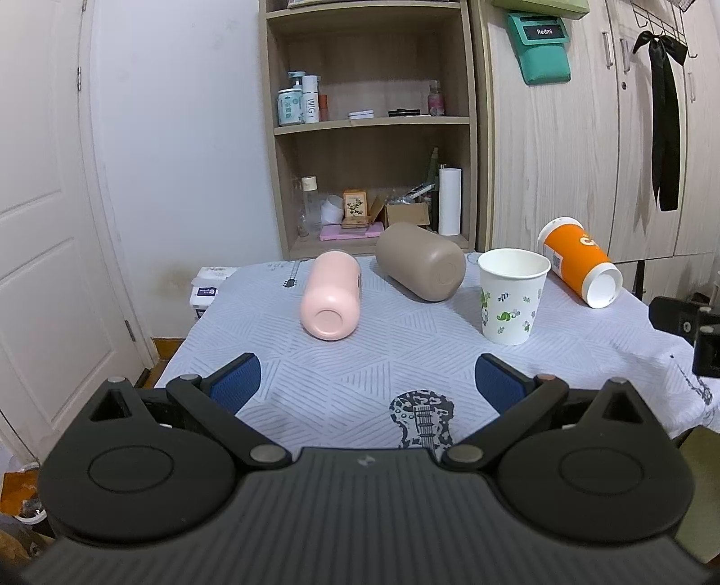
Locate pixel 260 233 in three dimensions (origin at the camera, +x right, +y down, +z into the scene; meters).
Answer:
(-0.384, -0.170, 1.199)

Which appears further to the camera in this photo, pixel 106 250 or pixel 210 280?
pixel 106 250

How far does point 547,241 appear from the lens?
0.44 m

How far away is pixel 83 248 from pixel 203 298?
0.63 metres

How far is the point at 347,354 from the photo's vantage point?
320mm

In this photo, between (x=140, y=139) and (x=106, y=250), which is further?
(x=106, y=250)

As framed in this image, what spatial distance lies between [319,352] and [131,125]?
1290mm

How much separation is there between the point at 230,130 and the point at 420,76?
670 mm

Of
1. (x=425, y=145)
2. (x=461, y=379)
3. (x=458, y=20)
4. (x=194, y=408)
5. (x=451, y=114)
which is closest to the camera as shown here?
(x=194, y=408)

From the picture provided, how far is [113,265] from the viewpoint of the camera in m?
1.15

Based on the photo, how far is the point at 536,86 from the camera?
60.6 centimetres

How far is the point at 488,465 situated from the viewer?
0.186 ft

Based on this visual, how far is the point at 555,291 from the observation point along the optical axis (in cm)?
40.4

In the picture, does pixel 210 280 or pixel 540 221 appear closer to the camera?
pixel 540 221

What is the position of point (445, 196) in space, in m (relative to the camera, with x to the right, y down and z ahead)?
(0.215, -0.220, 0.853)

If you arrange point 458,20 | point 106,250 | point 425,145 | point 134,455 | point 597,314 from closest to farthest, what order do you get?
point 134,455 < point 597,314 < point 458,20 < point 425,145 < point 106,250

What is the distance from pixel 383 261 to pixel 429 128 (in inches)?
28.35

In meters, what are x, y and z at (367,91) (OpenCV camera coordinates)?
(0.011, -0.584, 0.928)

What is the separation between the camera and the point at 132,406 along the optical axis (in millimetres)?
67

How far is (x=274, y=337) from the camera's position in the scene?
351mm

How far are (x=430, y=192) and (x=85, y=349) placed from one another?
1.40m

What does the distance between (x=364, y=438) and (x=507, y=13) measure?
84.3 centimetres

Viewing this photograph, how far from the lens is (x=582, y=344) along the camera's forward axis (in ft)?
0.97
